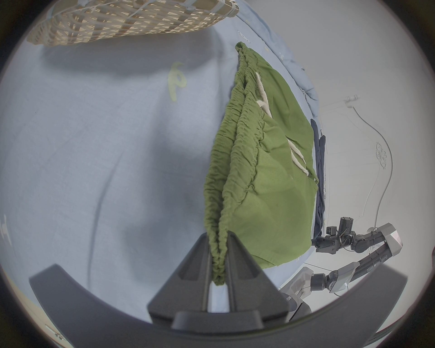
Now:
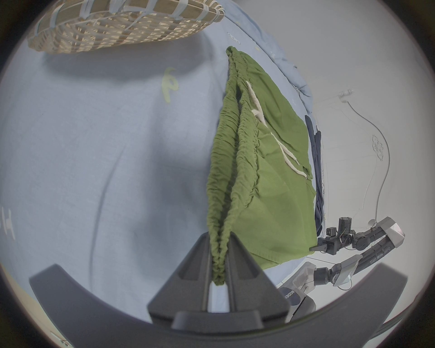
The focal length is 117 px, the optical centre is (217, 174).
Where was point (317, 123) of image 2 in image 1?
[322, 127]
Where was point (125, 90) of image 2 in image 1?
[126, 85]
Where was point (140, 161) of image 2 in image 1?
[140, 168]
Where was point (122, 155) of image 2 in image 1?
[120, 161]
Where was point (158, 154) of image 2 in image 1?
[161, 160]
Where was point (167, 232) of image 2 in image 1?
[170, 245]
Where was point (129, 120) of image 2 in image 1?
[129, 120]
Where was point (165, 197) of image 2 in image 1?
[168, 208]
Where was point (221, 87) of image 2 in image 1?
[230, 84]
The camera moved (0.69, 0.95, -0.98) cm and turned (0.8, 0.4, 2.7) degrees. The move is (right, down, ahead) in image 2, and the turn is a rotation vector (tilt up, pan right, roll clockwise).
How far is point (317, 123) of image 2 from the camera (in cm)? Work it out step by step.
In image 1: (322, 127)
Lens distortion: too large to triangulate
Depth: about 92.9 cm
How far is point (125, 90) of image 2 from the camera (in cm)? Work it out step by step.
In image 1: (126, 85)
Lens distortion: too large to triangulate
Depth: about 7.5 cm
